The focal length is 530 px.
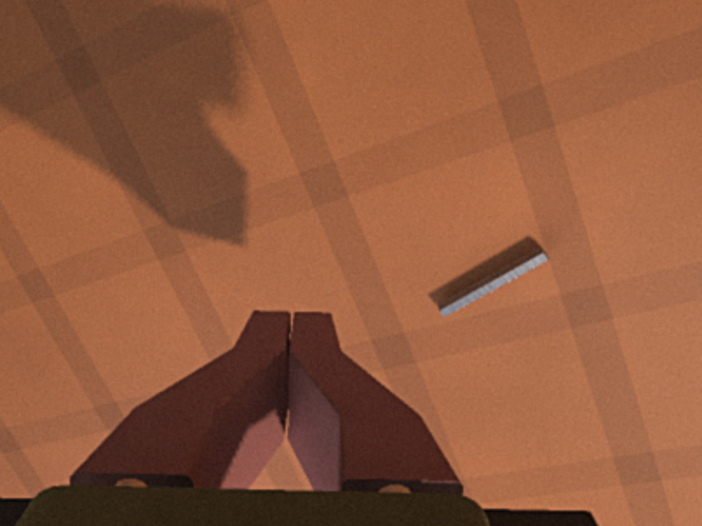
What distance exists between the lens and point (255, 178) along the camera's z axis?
0.500 feet

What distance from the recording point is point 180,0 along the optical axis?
0.135m

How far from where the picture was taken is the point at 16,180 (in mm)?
168

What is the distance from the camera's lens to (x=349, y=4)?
0.421 feet

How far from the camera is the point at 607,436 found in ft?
0.545

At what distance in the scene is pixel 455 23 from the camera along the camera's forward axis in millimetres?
126

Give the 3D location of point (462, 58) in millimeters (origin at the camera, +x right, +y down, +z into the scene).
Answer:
(27, -51, 129)

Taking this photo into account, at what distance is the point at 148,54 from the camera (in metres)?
0.143

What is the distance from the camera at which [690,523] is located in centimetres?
17.3

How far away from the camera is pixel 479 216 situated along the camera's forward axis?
14.5 centimetres
